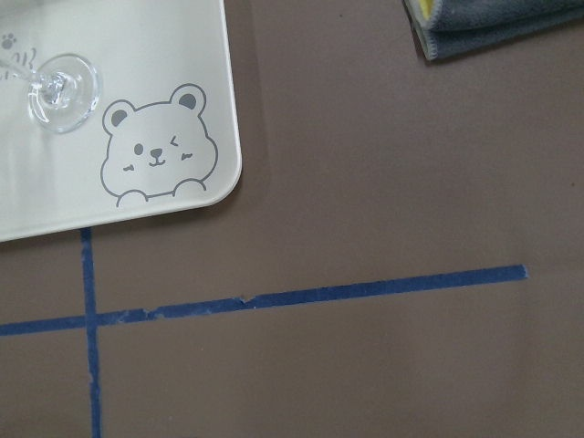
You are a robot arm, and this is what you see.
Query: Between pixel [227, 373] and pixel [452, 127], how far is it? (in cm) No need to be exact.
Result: 24cm
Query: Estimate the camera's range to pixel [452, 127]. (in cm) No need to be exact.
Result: 30cm
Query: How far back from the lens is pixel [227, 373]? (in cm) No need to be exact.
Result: 31cm
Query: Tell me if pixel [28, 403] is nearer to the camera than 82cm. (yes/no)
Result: yes
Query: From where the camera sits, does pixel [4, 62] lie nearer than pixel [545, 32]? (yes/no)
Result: no
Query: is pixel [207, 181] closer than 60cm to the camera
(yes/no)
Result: yes
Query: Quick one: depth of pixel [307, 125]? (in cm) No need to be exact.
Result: 32cm
